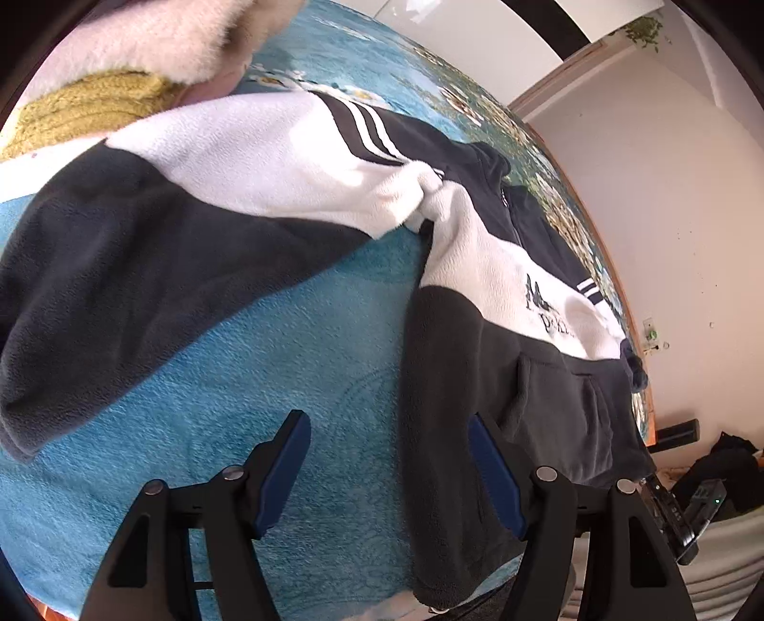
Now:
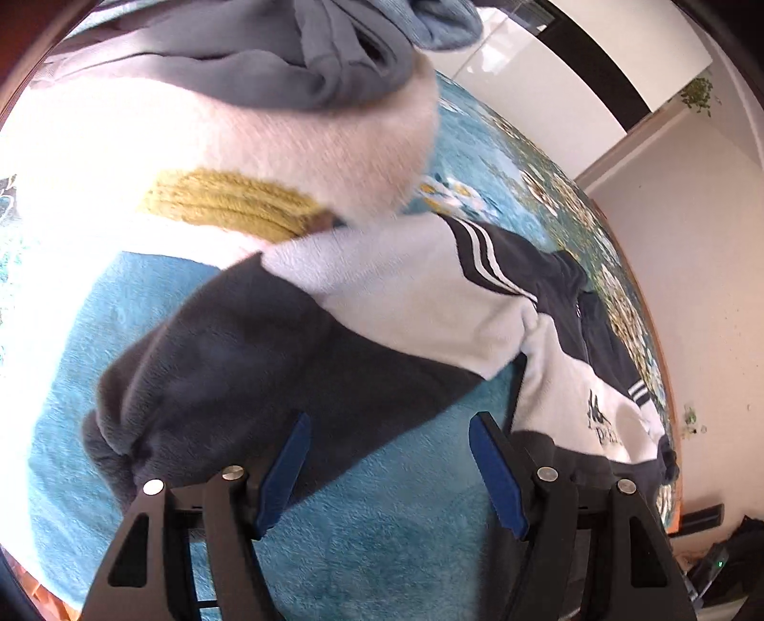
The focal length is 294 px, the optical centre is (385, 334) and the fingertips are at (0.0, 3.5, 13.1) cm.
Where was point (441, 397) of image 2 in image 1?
[312, 257]
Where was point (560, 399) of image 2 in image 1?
[485, 271]
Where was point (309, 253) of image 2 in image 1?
[151, 126]
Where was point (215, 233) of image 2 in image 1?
[80, 142]
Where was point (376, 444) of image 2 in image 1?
[226, 312]
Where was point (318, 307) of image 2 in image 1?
[157, 172]
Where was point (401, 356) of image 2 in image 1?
[259, 218]
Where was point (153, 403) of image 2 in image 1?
[6, 285]
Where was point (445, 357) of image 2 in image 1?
[316, 215]
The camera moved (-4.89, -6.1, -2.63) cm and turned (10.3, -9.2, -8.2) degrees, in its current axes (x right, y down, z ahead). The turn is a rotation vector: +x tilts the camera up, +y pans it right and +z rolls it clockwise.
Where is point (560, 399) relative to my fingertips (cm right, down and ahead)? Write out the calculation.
Match in image 1: (485, 271)
Lens distortion: too large to triangulate
Depth by eye: about 25.7 cm
Right of the camera: about 17.8 cm
Down from the camera: about 6.6 cm
From the fingertips = (right, down, depth) - fingertips = (17.8, 6.6, 25.7) - (0.0, 3.5, 13.1) = (17.8, 3.1, 12.6) cm
Between the fingers? no
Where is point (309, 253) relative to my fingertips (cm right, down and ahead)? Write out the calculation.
Match in image 1: (151, 126)
Lens distortion: too large to triangulate
Depth by eye: about 14.2 cm
Right of the camera: about -3.9 cm
Down from the camera: about -4.1 cm
From the fingertips = (right, down, depth) - fingertips = (-3.9, -4.1, 14.2) - (0.0, 3.5, 13.1) = (-3.9, -7.6, 1.1) cm
Between the fingers? no
